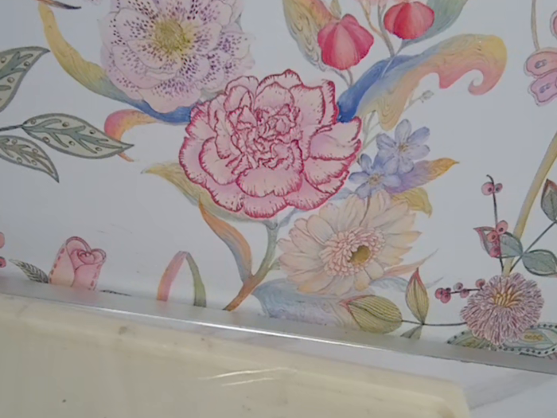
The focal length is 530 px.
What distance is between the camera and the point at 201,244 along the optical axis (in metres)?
0.525

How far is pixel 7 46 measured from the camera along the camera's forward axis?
1.434ft

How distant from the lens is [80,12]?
1.409 feet

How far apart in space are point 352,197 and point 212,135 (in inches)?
5.53

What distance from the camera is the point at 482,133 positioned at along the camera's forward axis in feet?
1.616

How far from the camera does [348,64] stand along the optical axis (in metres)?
0.459

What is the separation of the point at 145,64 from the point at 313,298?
26.7cm

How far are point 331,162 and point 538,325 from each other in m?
0.310

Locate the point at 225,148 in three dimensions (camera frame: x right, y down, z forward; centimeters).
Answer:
(-4.7, -4.8, 48.6)

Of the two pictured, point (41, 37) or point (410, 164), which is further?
point (410, 164)

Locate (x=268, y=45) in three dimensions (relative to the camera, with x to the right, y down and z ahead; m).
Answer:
(-0.008, -0.119, 0.448)

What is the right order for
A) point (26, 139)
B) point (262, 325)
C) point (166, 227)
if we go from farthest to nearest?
point (262, 325) > point (166, 227) > point (26, 139)

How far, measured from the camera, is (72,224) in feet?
1.667

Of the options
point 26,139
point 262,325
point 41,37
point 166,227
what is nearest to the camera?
point 41,37

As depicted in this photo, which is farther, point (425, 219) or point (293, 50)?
point (425, 219)

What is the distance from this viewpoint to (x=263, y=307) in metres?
0.561

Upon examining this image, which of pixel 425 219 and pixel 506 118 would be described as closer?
pixel 506 118

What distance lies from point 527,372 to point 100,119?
47.7 centimetres

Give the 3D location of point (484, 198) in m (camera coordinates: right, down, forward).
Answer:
(0.198, -0.007, 0.522)

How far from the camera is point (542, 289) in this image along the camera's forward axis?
575 millimetres

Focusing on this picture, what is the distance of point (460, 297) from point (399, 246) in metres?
0.097

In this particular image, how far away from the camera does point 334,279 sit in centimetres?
55.0

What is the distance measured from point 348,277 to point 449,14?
24.1 cm
